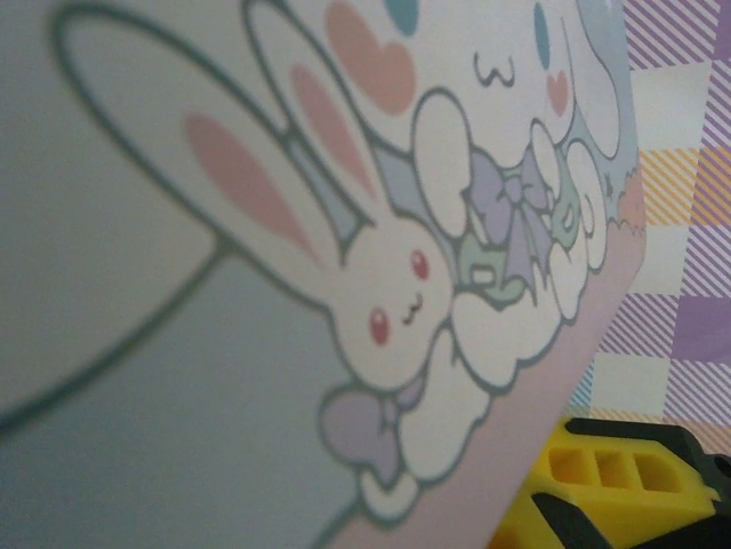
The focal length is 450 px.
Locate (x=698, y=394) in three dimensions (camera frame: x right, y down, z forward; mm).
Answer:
(440, 153, 576)

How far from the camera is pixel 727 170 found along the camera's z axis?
0.491 m

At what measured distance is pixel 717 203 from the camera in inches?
19.82

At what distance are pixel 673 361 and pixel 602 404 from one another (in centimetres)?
10.9

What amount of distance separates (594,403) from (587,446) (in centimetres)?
58.8

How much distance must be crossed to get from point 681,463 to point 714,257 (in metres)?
0.519

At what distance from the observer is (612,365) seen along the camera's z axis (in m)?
0.607

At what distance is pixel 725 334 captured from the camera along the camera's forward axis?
1.778 ft

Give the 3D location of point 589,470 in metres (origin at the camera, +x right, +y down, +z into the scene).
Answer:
(0.064, 0.054, 0.124)

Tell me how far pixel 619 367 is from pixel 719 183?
25.6 centimetres

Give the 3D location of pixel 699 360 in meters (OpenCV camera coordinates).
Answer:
(0.432, 0.107, 0.562)

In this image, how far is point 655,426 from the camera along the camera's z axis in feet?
0.446

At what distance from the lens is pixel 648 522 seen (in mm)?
118

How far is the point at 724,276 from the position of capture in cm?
52.3

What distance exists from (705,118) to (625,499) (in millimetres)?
532

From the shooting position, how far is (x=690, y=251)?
52.9 centimetres

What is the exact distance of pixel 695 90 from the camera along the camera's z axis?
48.0 centimetres
